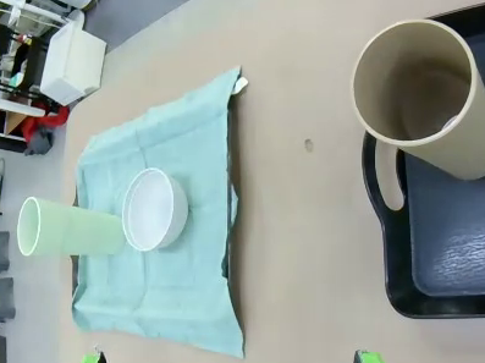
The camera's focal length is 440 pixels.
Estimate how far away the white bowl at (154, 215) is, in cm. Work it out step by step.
Actual size ≈ 9.7 cm
Edges: (155, 169), (155, 248)
Apparent size = 248 - 169 = 79 px
Depth = focal length × actual size / apparent size = 440 × 9.7 / 79 = 54.0 cm
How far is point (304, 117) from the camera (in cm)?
45.5
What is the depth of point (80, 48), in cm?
202.6
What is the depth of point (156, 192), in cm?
53.1
